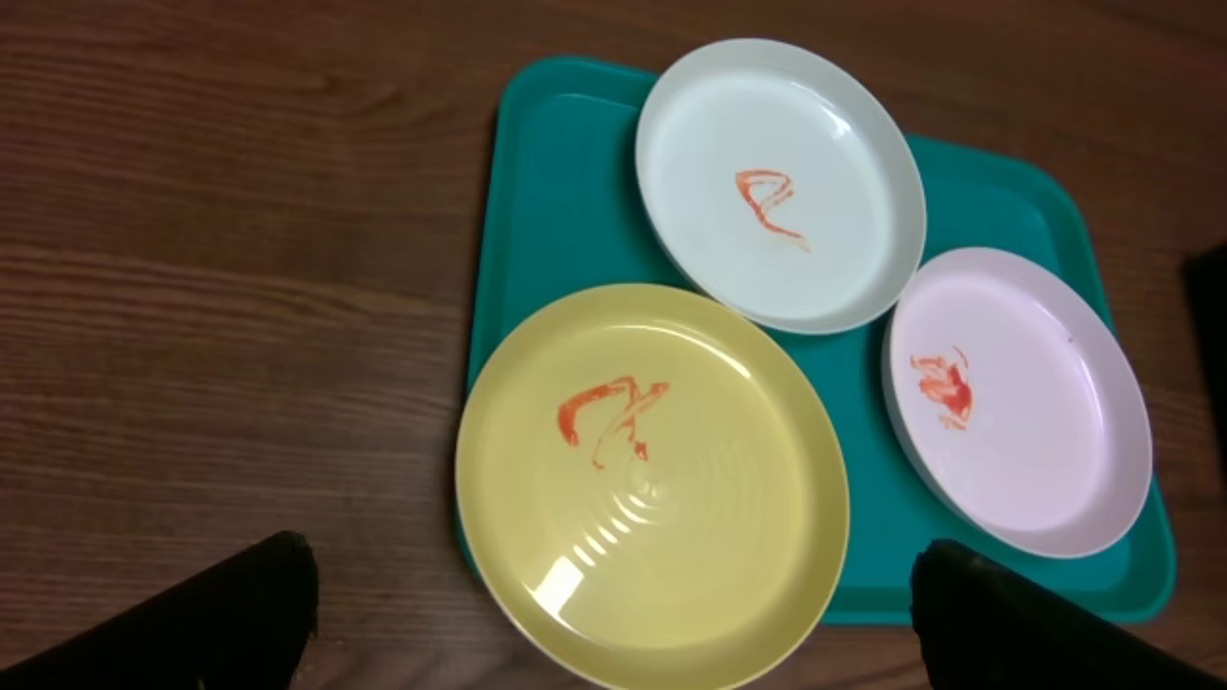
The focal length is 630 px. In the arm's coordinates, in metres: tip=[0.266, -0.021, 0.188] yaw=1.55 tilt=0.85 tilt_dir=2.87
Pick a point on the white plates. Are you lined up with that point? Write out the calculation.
White plates: pixel (779, 183)
Where the gripper would land if lowered vertically: (495, 574)
Offset right in the image: about 0.154 m
Offset up in the image: about 0.223 m
Image right, in the arm's axes = (cos(yaw), sin(yaw)) = (cos(1.55), sin(1.55)) = (0.021, 1.000)
Image up, in the arm's axes = (-sin(yaw), cos(yaw)) = (-1.000, 0.021)
Move = offset right * image right + offset up * image up = 0.154 * (0.021, 1.000) + 0.223 * (-1.000, 0.021) = (-0.220, 0.159) m
Goal = tip + move = (0.266, -0.021) + (-0.220, 0.159) = (0.046, 0.138) m
Distance to move = sqrt((-0.220)^2 + 0.159^2) = 0.271 m
Lined up (within 0.02 m)? 0.271 >= 0.02, so no
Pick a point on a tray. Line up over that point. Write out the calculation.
Tray: pixel (574, 192)
Where the gripper would land if lowered vertically: (495, 574)
Offset right in the image: about 0.032 m
Offset up in the image: about 0.201 m
Image right, in the arm's axes = (cos(yaw), sin(yaw)) = (cos(1.55), sin(1.55)) = (0.021, 1.000)
Image up, in the arm's axes = (-sin(yaw), cos(yaw)) = (-1.000, 0.021)
Move = offset right * image right + offset up * image up = 0.032 * (0.021, 1.000) + 0.201 * (-1.000, 0.021) = (-0.200, 0.036) m
Goal = tip + move = (0.266, -0.021) + (-0.200, 0.036) = (0.066, 0.015) m
Distance to move = sqrt((-0.200)^2 + 0.036^2) = 0.203 m
Already lined up (within 0.02 m)? 0.203 >= 0.02, so no
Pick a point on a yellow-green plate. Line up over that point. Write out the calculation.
Yellow-green plate: pixel (652, 478)
Where the gripper would land if lowered vertically: (495, 574)
Offset right in the image: about 0.072 m
Offset up in the image: about 0.044 m
Image right, in the arm's axes = (cos(yaw), sin(yaw)) = (cos(1.55), sin(1.55)) = (0.021, 1.000)
Image up, in the arm's axes = (-sin(yaw), cos(yaw)) = (-1.000, 0.021)
Move = offset right * image right + offset up * image up = 0.072 * (0.021, 1.000) + 0.044 * (-1.000, 0.021) = (-0.042, 0.073) m
Goal = tip + move = (0.266, -0.021) + (-0.042, 0.073) = (0.224, 0.052) m
Distance to move = sqrt((-0.042)^2 + 0.073^2) = 0.084 m
Already lined up (within 0.02 m)? 0.084 >= 0.02, so no
